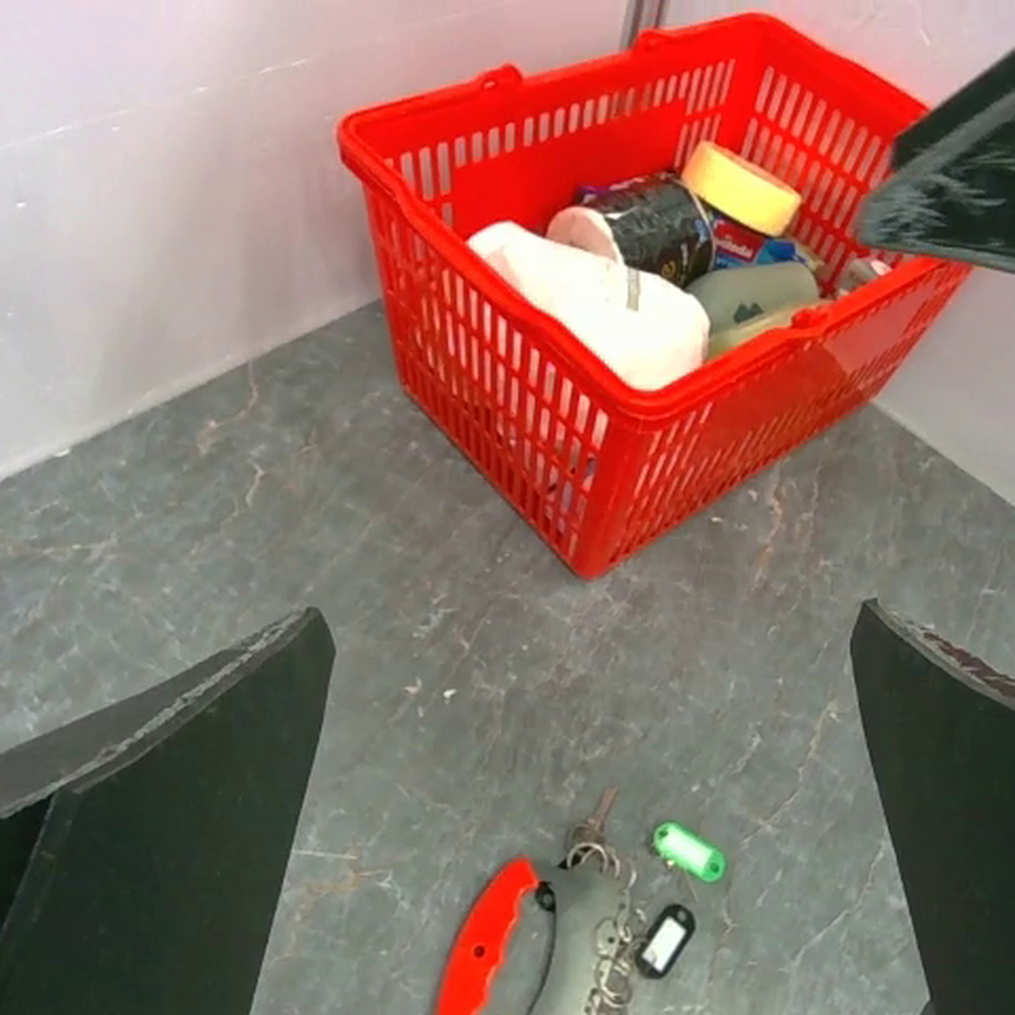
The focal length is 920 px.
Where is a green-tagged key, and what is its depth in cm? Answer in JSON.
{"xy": [684, 846], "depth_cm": 58.5}
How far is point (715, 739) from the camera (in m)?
0.64
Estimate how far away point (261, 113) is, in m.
0.66
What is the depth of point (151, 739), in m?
0.09
